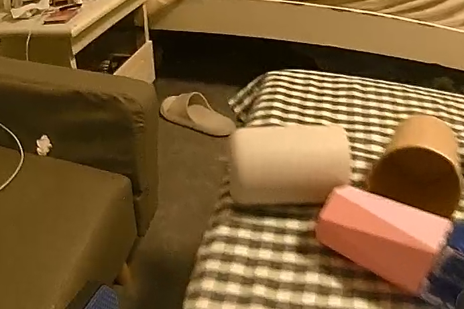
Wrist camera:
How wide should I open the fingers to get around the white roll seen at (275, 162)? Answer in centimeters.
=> About 6.7 cm across.
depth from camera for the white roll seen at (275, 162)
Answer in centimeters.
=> It's about 33.9 cm away.
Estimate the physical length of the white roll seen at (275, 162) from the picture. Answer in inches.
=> Around 3.9 in, longest side.
